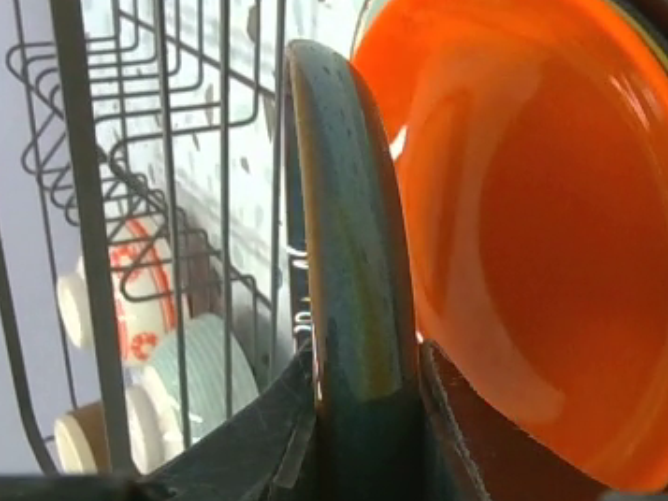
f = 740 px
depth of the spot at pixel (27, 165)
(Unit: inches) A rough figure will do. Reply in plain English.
27 in, roughly.

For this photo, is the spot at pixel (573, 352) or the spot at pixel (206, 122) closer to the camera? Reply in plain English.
The spot at pixel (573, 352).

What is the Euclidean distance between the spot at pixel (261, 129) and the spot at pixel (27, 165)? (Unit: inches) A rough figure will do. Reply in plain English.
It's about 15 in.

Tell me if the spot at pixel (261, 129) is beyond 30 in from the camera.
nope

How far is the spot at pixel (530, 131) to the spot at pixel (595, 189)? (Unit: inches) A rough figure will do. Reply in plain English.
About 1 in, straight-line.

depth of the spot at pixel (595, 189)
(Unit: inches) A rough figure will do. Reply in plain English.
Roughly 7 in from the viewpoint.

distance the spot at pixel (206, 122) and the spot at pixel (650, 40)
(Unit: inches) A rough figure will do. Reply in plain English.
Straight line: 13 in.

